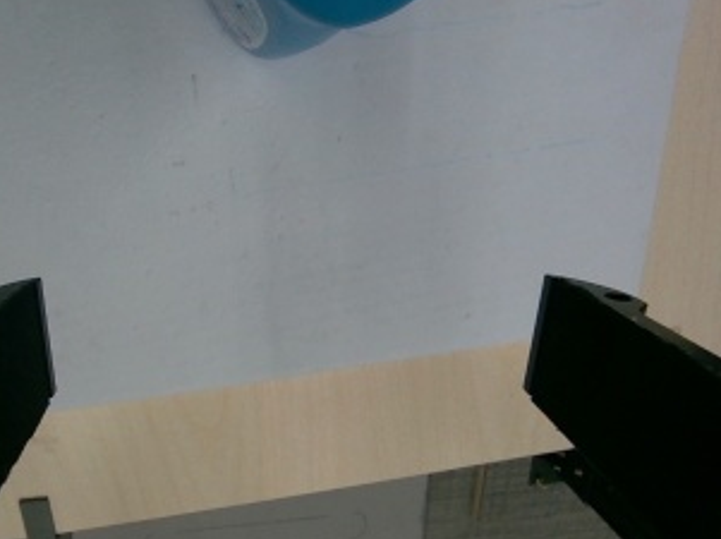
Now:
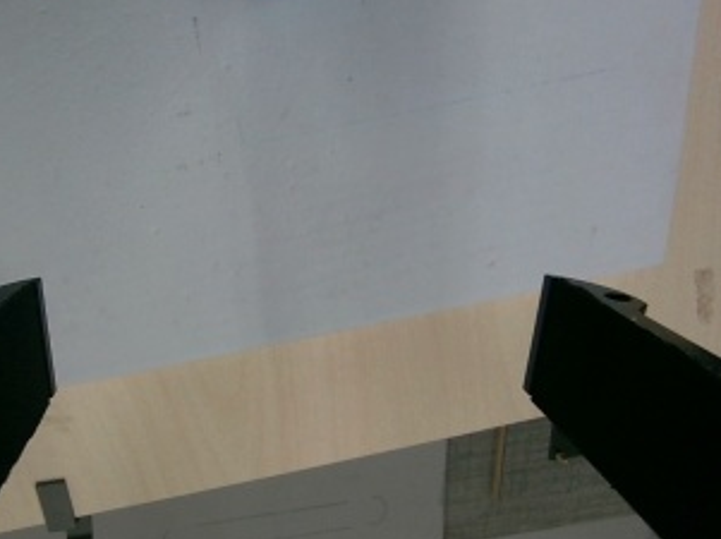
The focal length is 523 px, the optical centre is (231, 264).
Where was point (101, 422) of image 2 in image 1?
[86, 445]
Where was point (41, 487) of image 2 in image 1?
[25, 504]
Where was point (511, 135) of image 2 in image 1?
[491, 197]
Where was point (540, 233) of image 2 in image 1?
[515, 289]
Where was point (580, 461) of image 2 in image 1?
[561, 487]
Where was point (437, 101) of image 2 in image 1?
[421, 162]
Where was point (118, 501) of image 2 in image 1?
[98, 521]
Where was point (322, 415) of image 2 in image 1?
[299, 448]
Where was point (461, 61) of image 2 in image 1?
[446, 126]
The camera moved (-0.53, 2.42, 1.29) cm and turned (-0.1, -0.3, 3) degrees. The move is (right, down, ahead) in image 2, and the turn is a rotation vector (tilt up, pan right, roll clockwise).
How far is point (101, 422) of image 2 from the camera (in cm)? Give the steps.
Same point in image 1: (86, 445)
Lens distortion: small
With the camera's turn undone = (86, 445) rotated by (0.1, 0.3, -3) degrees = (99, 451)
Disparity in y = 451 − 422 = 29 px
Pixels from centre = 451 − 264 = 187 px
Depth = (focal length × move down − pixels from centre × move ahead) ÷ disparity = (523 × 2.42 − 187 × 1.29) ÷ 29 = (1265.66 − 241.23) ÷ 29 = 1024.43 ÷ 29 = 35.3 cm
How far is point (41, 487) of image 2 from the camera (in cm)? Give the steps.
Same point in image 1: (25, 504)
Lens distortion: small
With the camera's turn undone = (25, 504) rotated by (0.1, 0.3, -3) degrees = (41, 513)
Disparity in y = 513 − 487 = 26 px
Pixels from centre = 513 − 264 = 249 px
Depth = (focal length × move down − pixels from centre × move ahead) ÷ disparity = (523 × 2.42 − 249 × 1.29) ÷ 26 = (1265.66 − 321.21) ÷ 26 = 944.45 ÷ 26 = 36.3 cm
